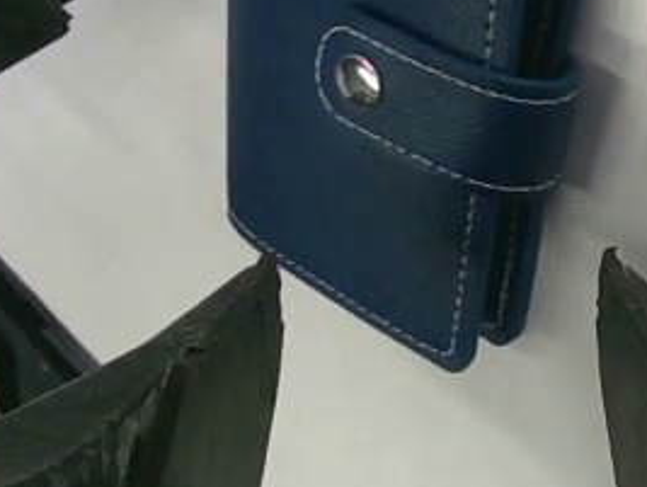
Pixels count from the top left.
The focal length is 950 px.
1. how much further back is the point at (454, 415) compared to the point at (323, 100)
36 millimeters
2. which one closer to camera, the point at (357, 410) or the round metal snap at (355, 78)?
the round metal snap at (355, 78)
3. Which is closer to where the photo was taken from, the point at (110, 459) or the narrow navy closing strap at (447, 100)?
the point at (110, 459)
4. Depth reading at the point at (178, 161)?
261 millimeters
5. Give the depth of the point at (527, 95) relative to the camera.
140 millimeters
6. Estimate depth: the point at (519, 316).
173 millimeters
